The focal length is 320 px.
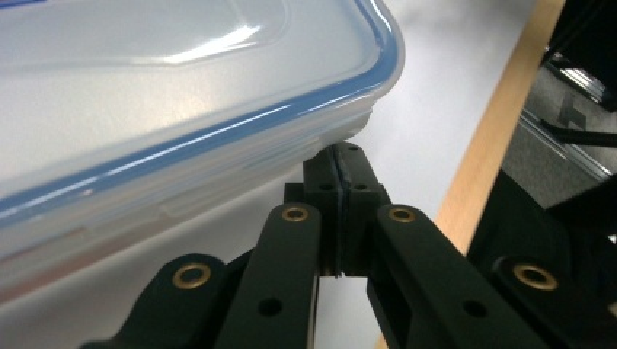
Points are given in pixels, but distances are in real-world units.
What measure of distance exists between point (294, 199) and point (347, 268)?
0.024m

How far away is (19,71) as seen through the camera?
0.337ft

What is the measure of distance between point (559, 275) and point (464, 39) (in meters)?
0.189

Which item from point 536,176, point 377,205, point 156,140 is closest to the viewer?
point 377,205

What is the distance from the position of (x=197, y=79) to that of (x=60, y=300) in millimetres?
89

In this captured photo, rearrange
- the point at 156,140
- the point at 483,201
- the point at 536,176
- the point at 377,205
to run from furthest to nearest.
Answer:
the point at 536,176, the point at 483,201, the point at 156,140, the point at 377,205

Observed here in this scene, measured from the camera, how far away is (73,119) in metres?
0.103

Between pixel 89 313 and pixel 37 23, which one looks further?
pixel 37 23

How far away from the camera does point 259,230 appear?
0.376ft

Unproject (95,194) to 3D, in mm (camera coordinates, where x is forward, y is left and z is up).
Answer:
(73, 50, -5)

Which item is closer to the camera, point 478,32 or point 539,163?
point 478,32

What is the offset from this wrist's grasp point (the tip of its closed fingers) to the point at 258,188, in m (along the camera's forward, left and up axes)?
(0.014, 0.024, -0.010)

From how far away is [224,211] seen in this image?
4.42 inches

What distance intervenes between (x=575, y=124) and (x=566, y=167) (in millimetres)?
239

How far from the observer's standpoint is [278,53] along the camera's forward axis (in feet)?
0.509

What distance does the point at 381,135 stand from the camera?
15.8 centimetres

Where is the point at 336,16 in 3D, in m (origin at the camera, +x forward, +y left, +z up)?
(0.177, -0.016, 0.089)

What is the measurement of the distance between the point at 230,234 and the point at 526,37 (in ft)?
0.878

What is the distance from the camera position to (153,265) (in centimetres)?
9.7

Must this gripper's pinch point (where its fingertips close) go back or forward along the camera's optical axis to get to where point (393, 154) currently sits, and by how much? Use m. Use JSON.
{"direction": "forward", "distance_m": 0.049}

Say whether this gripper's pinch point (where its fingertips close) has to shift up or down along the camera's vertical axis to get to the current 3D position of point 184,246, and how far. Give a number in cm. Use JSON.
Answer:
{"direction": "down", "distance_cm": 2.8}

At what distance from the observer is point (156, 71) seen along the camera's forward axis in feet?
0.406

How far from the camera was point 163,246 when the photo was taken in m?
0.100

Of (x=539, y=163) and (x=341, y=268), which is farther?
(x=539, y=163)

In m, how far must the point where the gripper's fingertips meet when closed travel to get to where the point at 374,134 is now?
0.059

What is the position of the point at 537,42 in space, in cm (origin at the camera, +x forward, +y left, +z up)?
(24.7, -18.0, 10.4)

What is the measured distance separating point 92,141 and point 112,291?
48 mm
